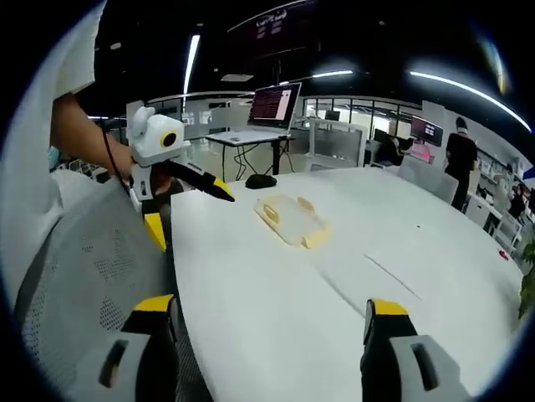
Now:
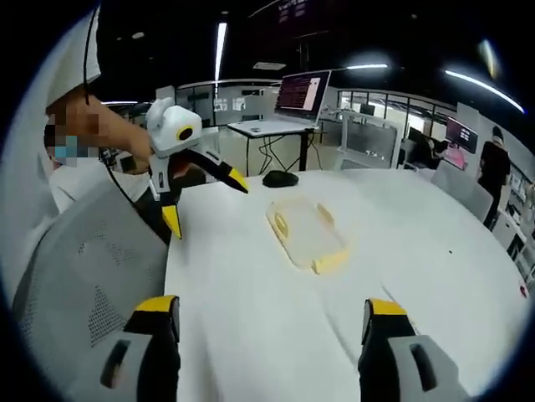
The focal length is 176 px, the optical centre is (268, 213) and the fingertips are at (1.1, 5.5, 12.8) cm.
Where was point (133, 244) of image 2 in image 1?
[136, 245]
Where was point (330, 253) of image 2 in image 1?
[316, 232]
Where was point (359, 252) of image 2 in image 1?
[339, 231]
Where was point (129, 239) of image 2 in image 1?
[132, 239]
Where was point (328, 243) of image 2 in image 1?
[312, 225]
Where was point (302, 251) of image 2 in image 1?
[291, 233]
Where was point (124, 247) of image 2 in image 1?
[129, 247]
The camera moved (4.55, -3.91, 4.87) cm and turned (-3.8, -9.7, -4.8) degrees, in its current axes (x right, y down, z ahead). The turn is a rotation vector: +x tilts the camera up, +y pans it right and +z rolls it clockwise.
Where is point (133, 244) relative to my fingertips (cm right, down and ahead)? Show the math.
Same point in image 1: (136, 245)
Lens distortion: too large to triangulate
Depth ≈ 21.0 cm
Right of the camera ≈ -20.9 cm
Down from the camera ≈ 4.8 cm
From the fingertips = (right, down, depth) - fingertips = (-20.9, 4.8, 21.0) - (1.1, 5.5, 12.8) = (-22.0, -0.7, 8.2) cm
Between the fingers? no
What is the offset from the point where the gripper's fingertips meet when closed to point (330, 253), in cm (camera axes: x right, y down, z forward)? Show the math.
Same point in image 1: (316, 232)
Lens distortion: small
With the camera's turn undone = (316, 232) rotated by (3.8, 9.7, 4.8) degrees = (348, 227)
Shift in y = 227 - 253 = -26 px
Pixels from centre = 227 - 213 = 14 px
Depth = (focal length * move down - pixels from centre * move ahead) / shift = (176 * (-3.91) - 14 * 4.87) / (-26) = (-688.16 - 68.18) / (-26) = -756.34 / (-26) = 29.1 cm
Right of the camera ≈ 10.9 cm
Down from the camera ≈ 7.0 cm
From the fingertips = (right, down, depth) - fingertips = (10.9, 7.0, 29.1) - (1.1, 5.5, 12.8) = (9.8, 1.5, 16.3) cm
Between the fingers? no
